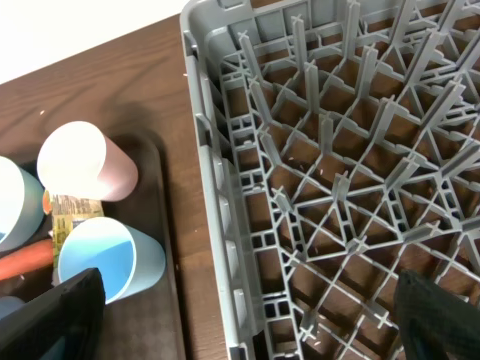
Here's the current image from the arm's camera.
Would pushing the pink cup located at (69, 168) toward the gripper mean moving it leftward in the camera's view? -> no
Scanning the photo from its left edge to its right, does the centre come before or after the pink cup located at (69, 168)? -> after
If x were measured leftward from the right edge, which of the light-blue cup located at (107, 246) and the image centre would have the higher x, the centre or the object? -> the object
